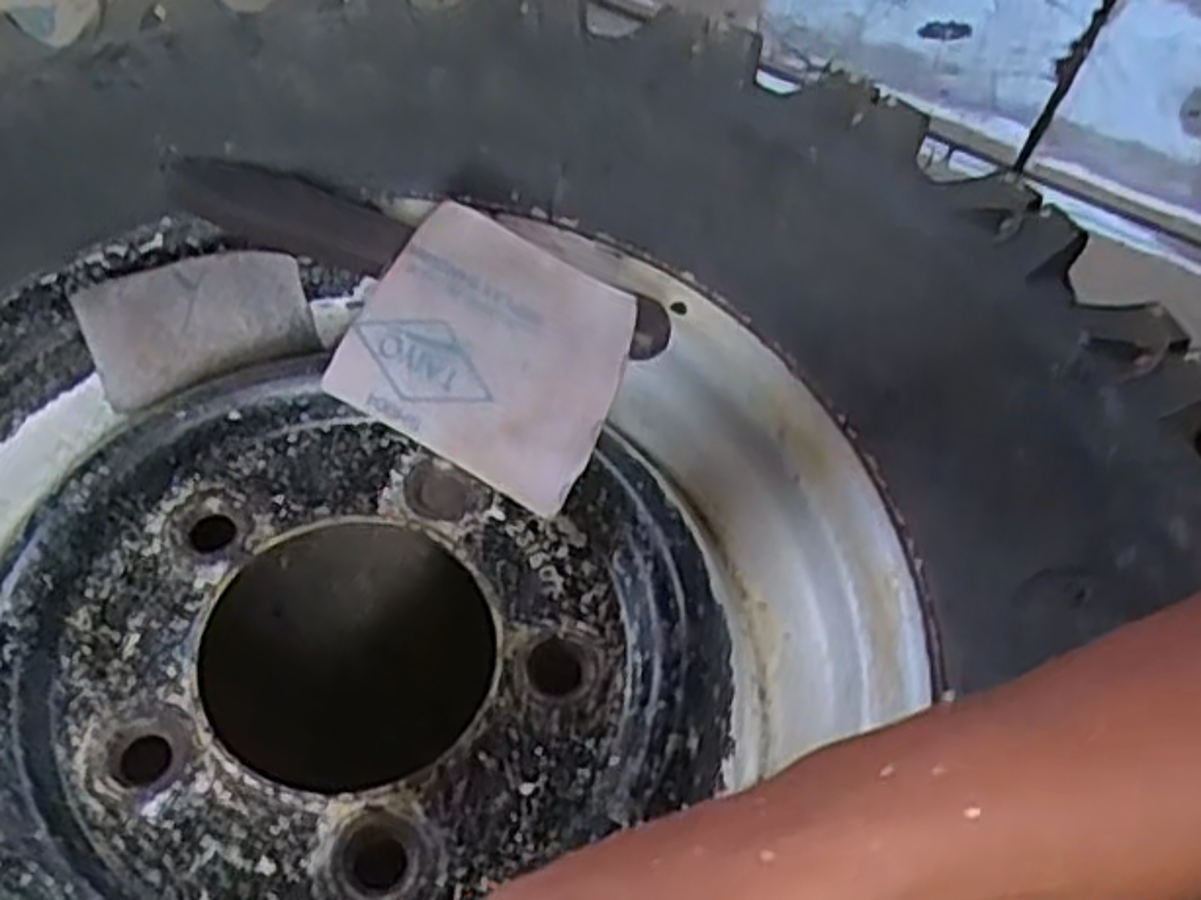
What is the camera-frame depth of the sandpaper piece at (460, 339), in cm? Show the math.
Opposite edges: (376, 285), (607, 417)
Real size across the line of sight ≈ 11.4 cm
Size in pixels = √((607 − 376)² + (417 − 285)²) = 266 px
Focal length ≈ 1170 px
Distance = focal length × real size ÷ size in pixels = 1170 × 11.4 ÷ 266 = 50.1 cm
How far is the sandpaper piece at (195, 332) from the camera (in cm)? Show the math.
Opposite edges: (90, 356), (301, 283)
Real size across the line of sight ≈ 10.4 cm
Size in pixels = √((301 − 90)² + (356 − 283)²) = 223 px
Distance = focal length × real size ÷ size in pixels = 1170 × 10.4 ÷ 223 = 54.6 cm
